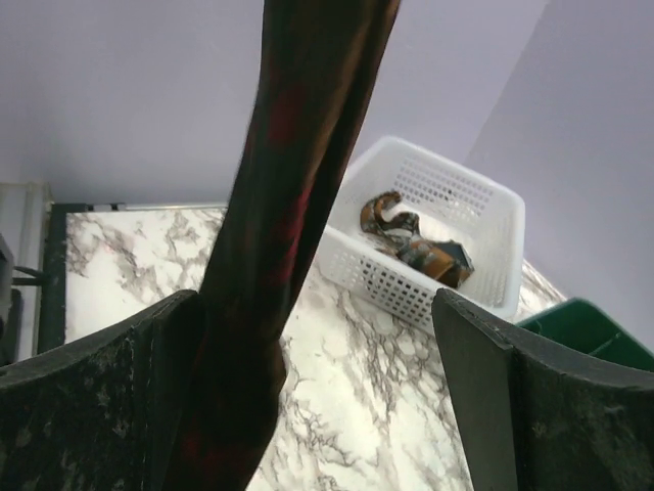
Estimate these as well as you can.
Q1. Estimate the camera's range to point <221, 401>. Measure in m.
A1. 0.125 metres

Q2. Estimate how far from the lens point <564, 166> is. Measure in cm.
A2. 66.9 centimetres

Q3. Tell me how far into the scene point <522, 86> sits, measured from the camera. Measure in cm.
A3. 71.8 centimetres

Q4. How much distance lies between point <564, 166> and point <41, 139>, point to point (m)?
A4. 0.775 metres

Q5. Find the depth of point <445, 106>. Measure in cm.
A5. 72.2 centimetres

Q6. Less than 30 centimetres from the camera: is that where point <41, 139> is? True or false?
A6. false

